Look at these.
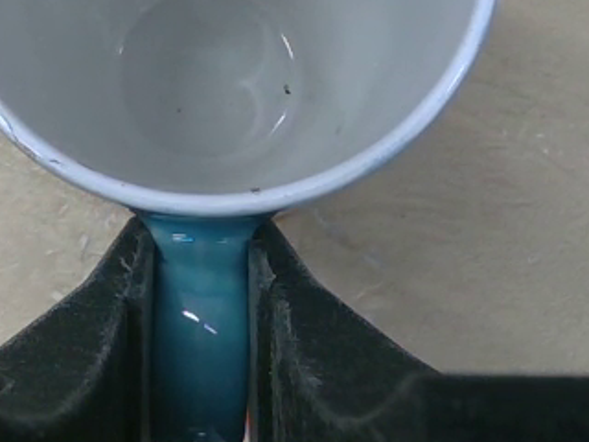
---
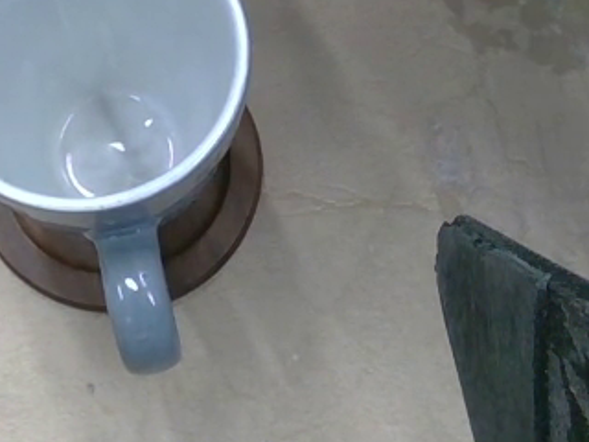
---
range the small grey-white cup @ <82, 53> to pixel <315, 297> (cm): 10.0
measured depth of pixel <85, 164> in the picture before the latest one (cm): 11.1
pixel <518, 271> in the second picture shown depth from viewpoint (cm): 11.8
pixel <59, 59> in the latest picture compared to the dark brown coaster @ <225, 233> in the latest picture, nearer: pixel <59, 59> in the latest picture
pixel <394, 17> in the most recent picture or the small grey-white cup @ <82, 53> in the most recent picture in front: small grey-white cup @ <82, 53> in the most recent picture
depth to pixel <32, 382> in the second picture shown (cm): 23.3
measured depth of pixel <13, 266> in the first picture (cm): 21.4
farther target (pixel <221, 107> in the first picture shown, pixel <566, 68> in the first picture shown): pixel <566, 68> in the first picture shown
